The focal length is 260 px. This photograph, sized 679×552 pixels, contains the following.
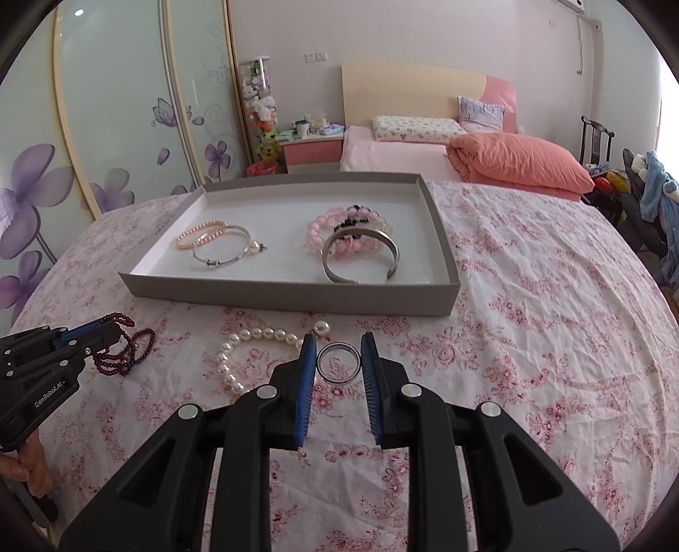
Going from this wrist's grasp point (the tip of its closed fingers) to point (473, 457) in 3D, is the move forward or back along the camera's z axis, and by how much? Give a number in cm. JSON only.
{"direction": "back", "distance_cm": 7.7}

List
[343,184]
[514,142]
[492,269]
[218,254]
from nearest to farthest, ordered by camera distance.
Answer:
[492,269] → [218,254] → [343,184] → [514,142]

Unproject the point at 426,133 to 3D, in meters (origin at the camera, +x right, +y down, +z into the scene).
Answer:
(0.570, -0.928, 1.472)

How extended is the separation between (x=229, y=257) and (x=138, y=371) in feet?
0.499

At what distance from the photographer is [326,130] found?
1773 millimetres

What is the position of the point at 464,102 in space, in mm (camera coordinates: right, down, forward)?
(964, -1337, 1529)

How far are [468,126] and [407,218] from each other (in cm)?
188.8

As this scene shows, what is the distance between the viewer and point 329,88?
1.722m

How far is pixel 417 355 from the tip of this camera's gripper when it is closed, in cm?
6.8

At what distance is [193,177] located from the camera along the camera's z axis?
4.556ft

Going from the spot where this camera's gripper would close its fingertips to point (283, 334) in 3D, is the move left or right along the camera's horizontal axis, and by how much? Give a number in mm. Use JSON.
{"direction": "left", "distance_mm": 41}

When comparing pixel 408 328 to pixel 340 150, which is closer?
pixel 408 328

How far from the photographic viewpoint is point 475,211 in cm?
29.7

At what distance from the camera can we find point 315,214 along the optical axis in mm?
308

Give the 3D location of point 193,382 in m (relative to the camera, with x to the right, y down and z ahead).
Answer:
(-0.106, 0.078, 0.159)

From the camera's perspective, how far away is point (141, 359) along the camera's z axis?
17.2cm

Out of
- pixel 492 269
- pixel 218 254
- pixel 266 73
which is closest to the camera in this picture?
pixel 492 269

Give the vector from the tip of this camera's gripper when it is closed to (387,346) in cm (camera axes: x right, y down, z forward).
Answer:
(3.2, 1.3, 4.7)

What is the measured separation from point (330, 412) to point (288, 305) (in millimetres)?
87

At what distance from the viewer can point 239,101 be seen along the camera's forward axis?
1.741 meters

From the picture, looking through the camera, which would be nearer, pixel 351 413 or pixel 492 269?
pixel 351 413

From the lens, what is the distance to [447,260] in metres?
0.198

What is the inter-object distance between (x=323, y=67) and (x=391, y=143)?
947 mm

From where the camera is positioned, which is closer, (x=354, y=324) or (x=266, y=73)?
(x=354, y=324)

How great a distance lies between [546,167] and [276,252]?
1197 millimetres

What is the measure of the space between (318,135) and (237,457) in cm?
200.9

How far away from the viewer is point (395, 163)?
1248 millimetres
